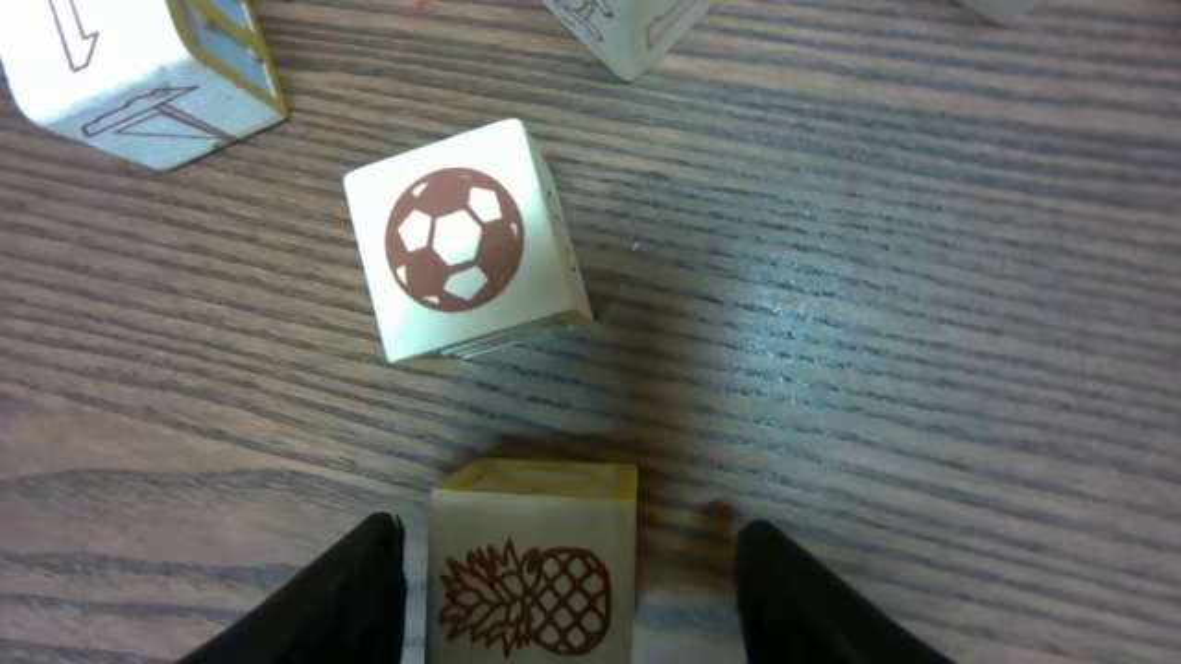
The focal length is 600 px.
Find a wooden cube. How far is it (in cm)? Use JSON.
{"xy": [530, 600], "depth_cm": 8.3}
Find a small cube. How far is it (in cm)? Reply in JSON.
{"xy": [473, 277], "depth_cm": 8.8}
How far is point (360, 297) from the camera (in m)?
0.122
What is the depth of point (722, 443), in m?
0.112
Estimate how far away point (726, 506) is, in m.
0.111
